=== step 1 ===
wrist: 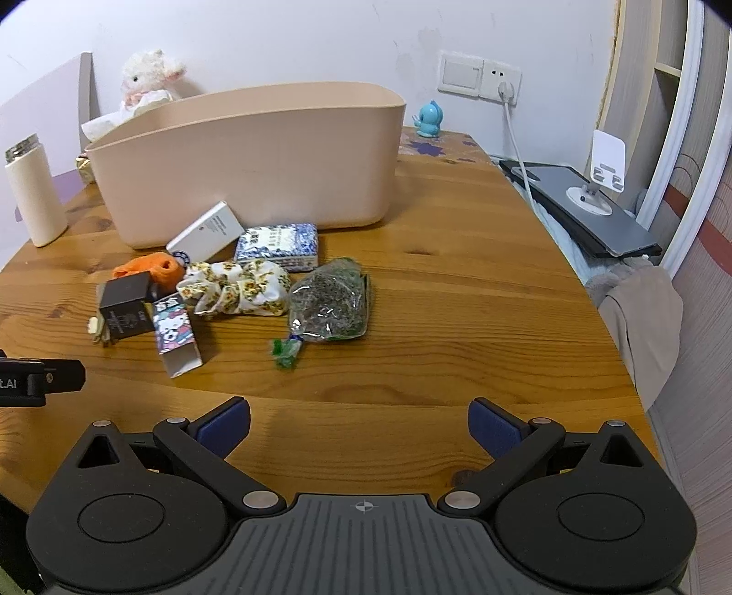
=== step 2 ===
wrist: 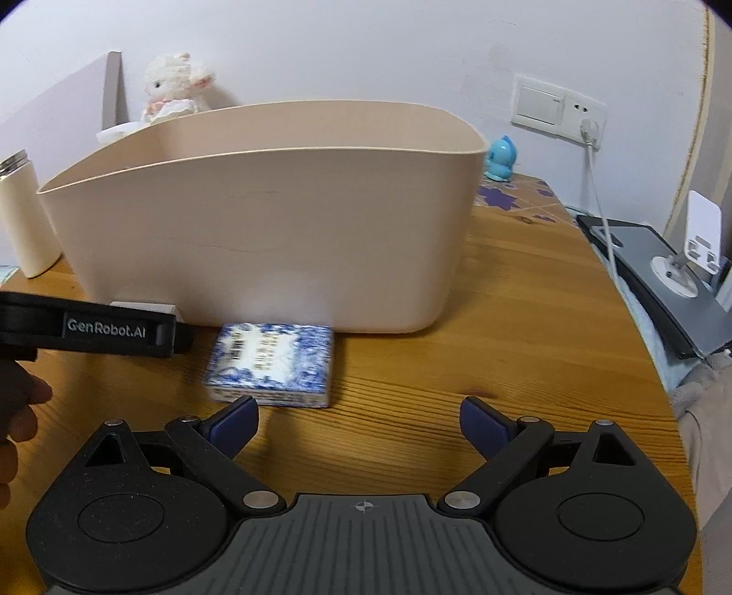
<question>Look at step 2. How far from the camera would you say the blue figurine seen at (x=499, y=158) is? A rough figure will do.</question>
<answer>It's about 435 mm away.</answer>
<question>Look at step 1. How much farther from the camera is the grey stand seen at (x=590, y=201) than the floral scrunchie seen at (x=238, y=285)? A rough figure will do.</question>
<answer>By about 305 mm.</answer>
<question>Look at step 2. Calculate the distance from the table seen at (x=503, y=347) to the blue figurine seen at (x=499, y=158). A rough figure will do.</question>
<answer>Estimated: 359 mm.</answer>
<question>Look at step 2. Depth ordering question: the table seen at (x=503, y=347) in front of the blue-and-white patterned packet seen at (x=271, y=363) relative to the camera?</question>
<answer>nope</answer>
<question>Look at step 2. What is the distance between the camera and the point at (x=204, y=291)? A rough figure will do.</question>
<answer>That's 173 mm.</answer>
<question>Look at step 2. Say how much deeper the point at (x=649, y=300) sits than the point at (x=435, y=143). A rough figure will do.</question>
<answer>86 mm behind.</answer>
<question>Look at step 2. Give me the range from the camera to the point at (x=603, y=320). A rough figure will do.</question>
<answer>I'd estimate 232 mm.</answer>
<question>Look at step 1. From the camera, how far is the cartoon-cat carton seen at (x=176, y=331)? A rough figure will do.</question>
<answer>About 173 mm from the camera.</answer>
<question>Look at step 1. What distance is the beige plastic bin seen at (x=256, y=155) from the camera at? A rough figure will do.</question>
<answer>Its depth is about 222 mm.</answer>
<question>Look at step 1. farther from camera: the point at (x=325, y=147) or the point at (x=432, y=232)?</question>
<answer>The point at (x=432, y=232), by depth.</answer>
